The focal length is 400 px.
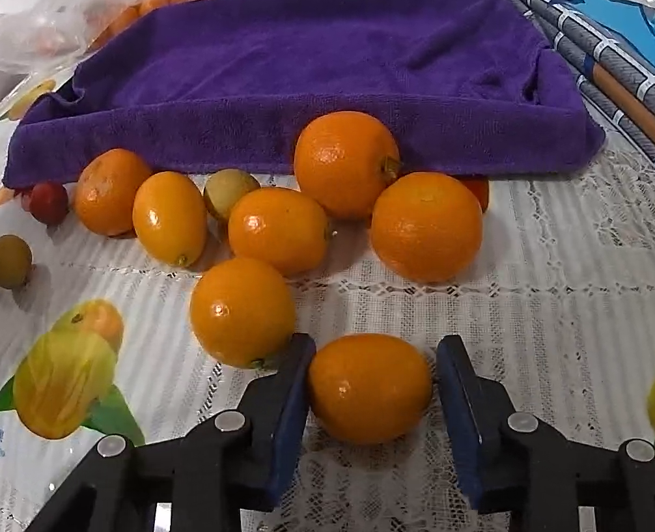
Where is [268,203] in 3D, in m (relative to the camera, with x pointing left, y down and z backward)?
(0.021, -0.022, -0.139)

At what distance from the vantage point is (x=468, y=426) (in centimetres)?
7.8

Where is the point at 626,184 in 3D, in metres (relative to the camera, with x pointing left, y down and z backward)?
(-0.155, -0.041, -0.163)

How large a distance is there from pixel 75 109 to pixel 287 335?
0.23 m

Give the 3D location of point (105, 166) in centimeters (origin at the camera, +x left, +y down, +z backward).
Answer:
(10.3, -4.3, -15.9)

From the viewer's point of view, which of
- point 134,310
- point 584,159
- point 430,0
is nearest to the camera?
point 134,310

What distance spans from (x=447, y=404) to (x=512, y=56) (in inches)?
8.70

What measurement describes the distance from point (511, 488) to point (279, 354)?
0.08 meters

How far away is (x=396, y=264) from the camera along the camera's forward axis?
135mm

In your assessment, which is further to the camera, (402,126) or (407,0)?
(407,0)

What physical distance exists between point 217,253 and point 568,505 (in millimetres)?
147

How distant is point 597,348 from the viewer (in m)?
0.12

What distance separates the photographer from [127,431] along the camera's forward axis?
11.7 centimetres

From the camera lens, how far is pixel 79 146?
191mm

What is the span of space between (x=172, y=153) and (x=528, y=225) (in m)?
0.17

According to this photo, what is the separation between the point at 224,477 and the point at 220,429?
0.01 m

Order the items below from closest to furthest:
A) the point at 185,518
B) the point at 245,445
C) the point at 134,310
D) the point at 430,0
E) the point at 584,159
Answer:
the point at 185,518, the point at 245,445, the point at 134,310, the point at 584,159, the point at 430,0

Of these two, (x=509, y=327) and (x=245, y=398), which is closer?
(x=245, y=398)

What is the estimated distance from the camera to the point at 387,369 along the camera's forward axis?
0.10m

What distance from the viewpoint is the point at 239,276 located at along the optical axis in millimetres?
118

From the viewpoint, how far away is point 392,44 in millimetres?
254

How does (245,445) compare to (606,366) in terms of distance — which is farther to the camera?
(606,366)

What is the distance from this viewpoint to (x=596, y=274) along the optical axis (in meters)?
0.13
